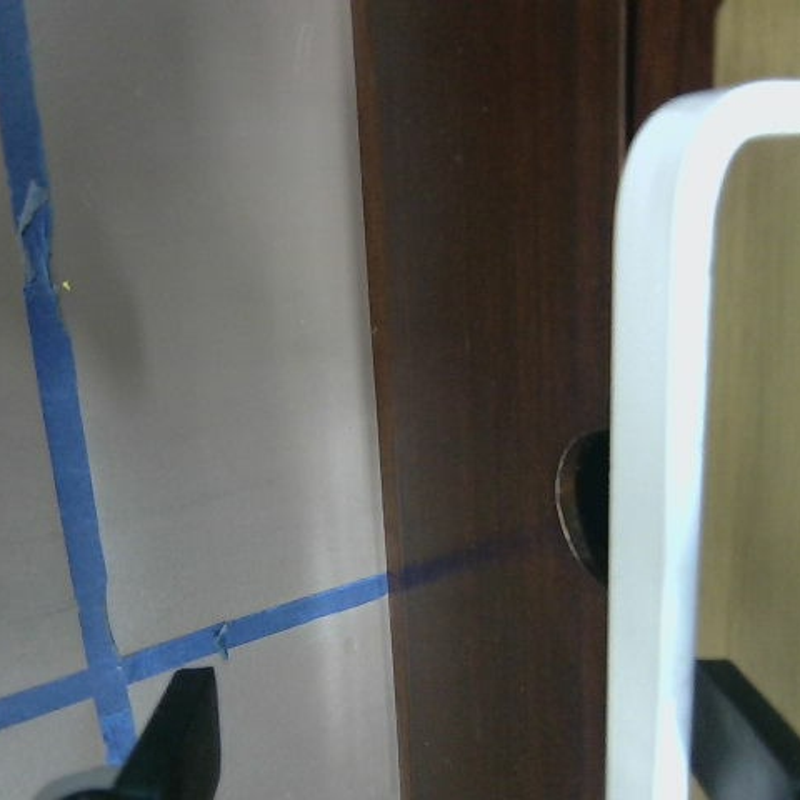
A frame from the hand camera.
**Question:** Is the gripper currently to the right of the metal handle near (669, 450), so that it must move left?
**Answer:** No.

